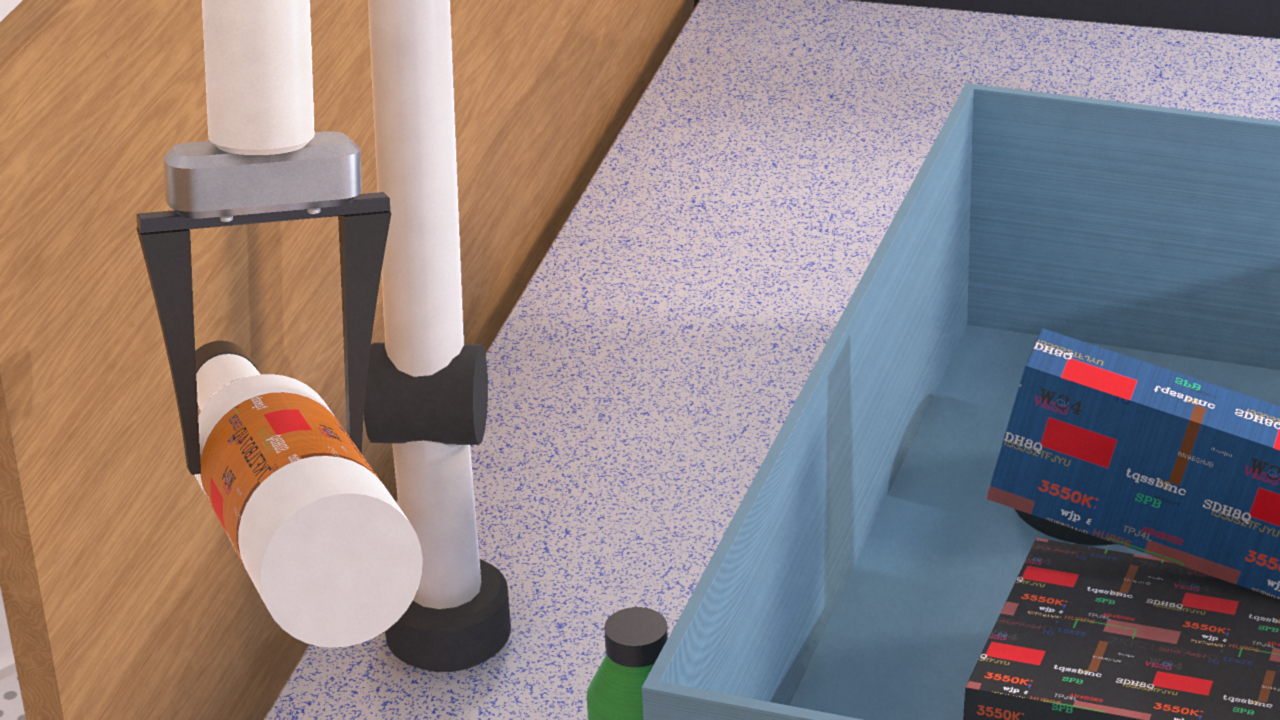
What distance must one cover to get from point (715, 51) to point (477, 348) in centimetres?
73.6

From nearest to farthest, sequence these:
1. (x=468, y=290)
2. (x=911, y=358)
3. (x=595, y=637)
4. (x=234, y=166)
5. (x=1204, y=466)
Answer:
(x=234, y=166), (x=1204, y=466), (x=595, y=637), (x=911, y=358), (x=468, y=290)

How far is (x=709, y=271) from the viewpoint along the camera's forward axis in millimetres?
1924

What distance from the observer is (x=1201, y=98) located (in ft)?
6.896

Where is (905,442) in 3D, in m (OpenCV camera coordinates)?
(0.156, 0.048, 1.724)

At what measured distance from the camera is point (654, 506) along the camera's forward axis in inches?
67.01

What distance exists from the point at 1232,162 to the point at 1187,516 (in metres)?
0.318

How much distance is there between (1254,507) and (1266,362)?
33.7cm

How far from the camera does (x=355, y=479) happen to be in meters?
1.070

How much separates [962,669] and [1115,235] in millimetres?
347

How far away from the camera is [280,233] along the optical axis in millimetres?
1535

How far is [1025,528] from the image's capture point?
5.464 feet

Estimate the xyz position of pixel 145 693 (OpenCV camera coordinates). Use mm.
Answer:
(-242, 163, 1437)

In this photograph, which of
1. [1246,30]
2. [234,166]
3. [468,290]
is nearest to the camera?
[234,166]

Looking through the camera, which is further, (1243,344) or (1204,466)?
(1243,344)

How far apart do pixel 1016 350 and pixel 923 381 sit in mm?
102

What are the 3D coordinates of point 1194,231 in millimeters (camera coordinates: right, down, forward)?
(333, -77, 1762)

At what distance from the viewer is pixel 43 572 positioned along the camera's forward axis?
1311mm

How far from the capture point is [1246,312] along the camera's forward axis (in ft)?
5.839

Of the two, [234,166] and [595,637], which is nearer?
[234,166]

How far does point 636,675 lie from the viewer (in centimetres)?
138.7

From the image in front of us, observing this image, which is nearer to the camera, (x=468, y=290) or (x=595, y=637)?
(x=595, y=637)

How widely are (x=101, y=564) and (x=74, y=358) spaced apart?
4.34 inches
